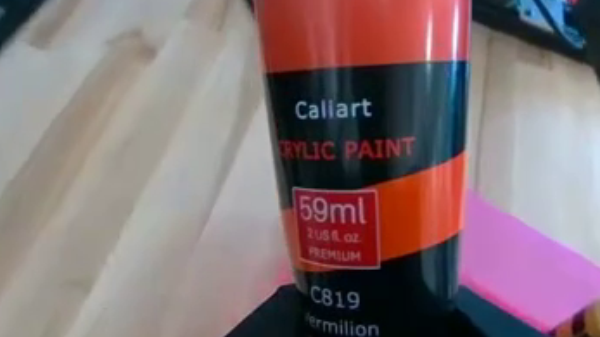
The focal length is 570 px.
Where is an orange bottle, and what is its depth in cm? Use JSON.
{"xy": [362, 14], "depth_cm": 7.3}
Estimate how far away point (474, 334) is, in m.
0.08
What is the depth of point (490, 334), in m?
0.08
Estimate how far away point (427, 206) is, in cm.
8.2
